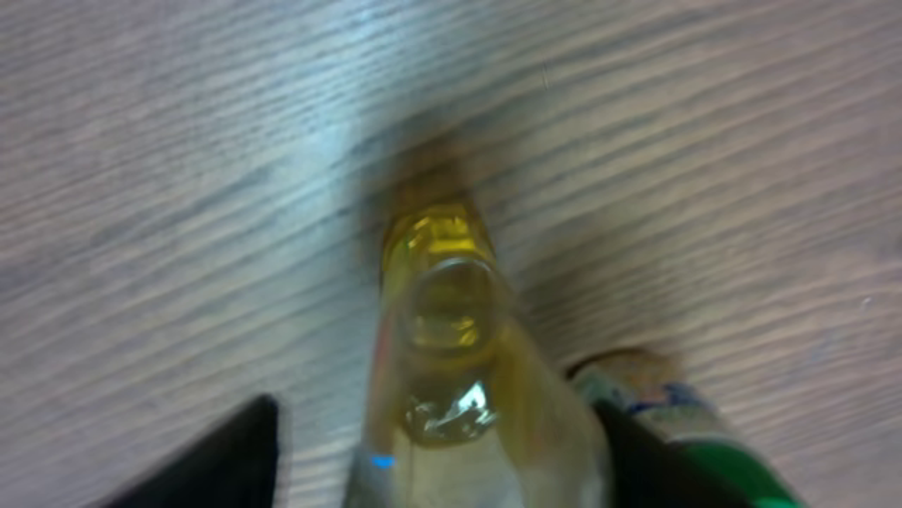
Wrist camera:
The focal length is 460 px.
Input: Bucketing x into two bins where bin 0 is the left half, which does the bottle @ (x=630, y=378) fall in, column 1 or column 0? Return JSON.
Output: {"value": "column 1"}
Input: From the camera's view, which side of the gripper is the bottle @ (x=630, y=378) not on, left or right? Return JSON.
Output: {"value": "left"}
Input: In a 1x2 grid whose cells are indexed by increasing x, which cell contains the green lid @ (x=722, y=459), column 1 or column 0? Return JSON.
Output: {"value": "column 1"}
